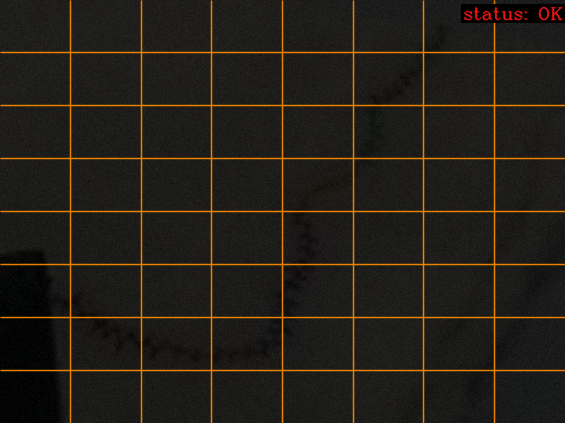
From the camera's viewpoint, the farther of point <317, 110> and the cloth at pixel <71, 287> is point <317, 110>.
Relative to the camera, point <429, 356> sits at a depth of 6 inches.
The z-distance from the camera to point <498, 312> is 6 inches.
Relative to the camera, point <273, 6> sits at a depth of 8 inches.
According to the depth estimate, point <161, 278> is 6 inches from the camera.
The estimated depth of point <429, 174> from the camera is 7 inches.
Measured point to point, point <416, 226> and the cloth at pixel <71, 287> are 2 inches apart.
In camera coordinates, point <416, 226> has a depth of 6 inches.
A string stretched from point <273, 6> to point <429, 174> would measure 2 inches.
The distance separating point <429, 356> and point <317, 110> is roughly 2 inches.
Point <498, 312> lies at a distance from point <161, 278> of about 2 inches.
